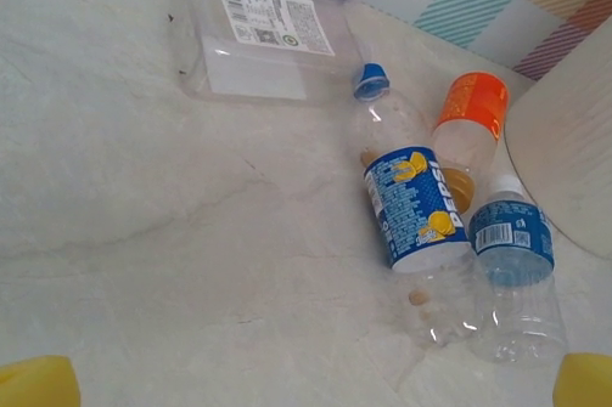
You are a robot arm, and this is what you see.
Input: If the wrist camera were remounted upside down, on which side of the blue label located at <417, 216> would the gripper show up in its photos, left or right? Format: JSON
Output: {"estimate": "right"}
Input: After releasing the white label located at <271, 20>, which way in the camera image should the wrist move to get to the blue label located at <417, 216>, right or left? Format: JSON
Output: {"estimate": "right"}
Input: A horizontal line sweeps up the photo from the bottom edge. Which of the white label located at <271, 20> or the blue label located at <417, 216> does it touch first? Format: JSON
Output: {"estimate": "the blue label"}
